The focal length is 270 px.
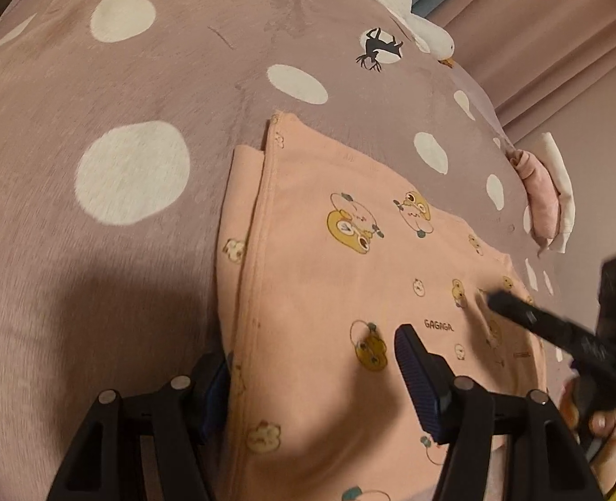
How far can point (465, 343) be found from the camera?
168 mm

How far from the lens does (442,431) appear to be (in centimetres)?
5.9

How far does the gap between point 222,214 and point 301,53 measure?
24.0cm

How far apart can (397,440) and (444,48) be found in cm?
95.6

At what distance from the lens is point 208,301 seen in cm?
10.8

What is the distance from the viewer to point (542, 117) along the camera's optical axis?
3.027 ft

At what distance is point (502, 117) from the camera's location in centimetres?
103.6

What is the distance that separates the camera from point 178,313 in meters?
0.099

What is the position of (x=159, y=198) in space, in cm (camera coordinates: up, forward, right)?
(2.5, 11.5, -7.1)

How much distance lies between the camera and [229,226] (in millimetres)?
123

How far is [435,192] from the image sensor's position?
281 millimetres

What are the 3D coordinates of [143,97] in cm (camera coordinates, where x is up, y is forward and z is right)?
(9.9, 13.3, -10.9)

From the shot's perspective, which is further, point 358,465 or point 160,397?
point 358,465

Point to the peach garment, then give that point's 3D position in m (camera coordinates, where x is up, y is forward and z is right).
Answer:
(349, 289), at (-0.019, 0.132, 0.020)

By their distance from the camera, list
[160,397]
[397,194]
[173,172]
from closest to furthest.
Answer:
[160,397], [173,172], [397,194]

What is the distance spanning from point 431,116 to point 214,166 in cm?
33.0

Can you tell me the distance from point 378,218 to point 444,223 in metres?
0.098
